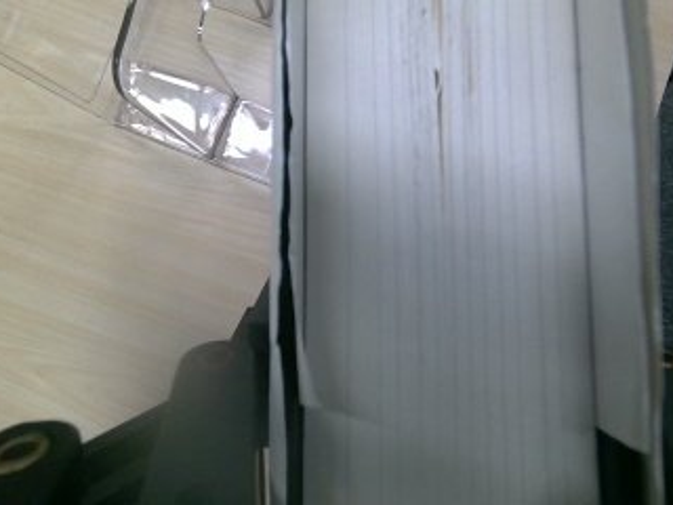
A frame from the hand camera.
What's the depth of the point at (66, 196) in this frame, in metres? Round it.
I'd estimate 0.32 m.
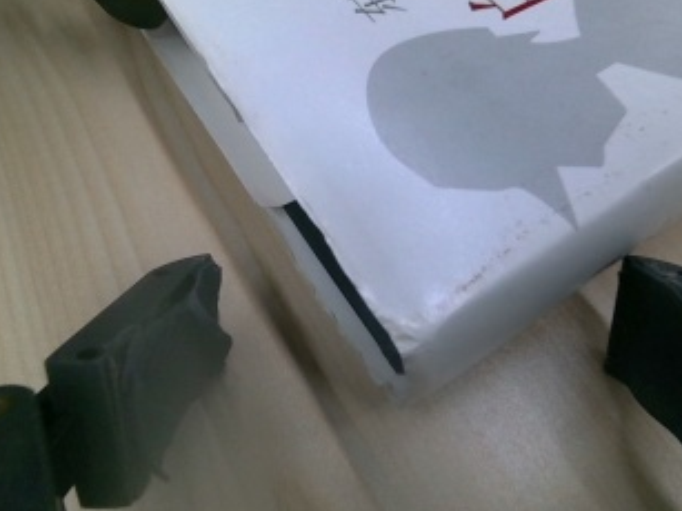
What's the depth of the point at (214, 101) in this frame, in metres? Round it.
I'd estimate 0.14 m.
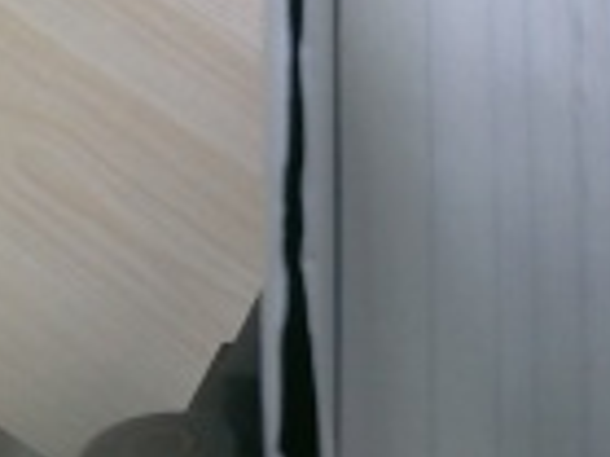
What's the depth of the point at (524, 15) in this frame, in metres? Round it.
I'd estimate 0.07 m.
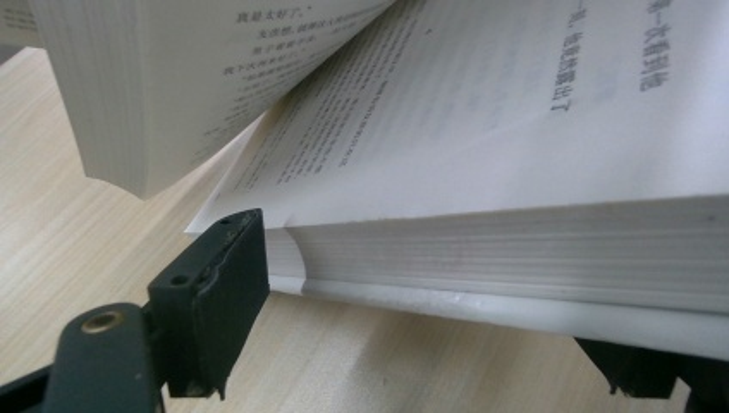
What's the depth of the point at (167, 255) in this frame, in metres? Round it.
I'd estimate 0.19 m.
